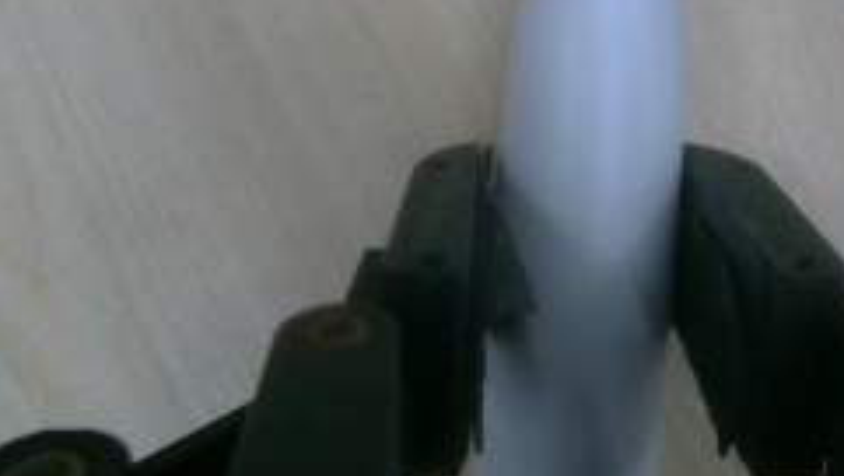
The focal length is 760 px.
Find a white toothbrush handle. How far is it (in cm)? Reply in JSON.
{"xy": [586, 169], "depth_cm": 8.4}
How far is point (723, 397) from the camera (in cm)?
7.9
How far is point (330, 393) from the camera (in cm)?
6.0
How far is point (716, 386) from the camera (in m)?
0.081
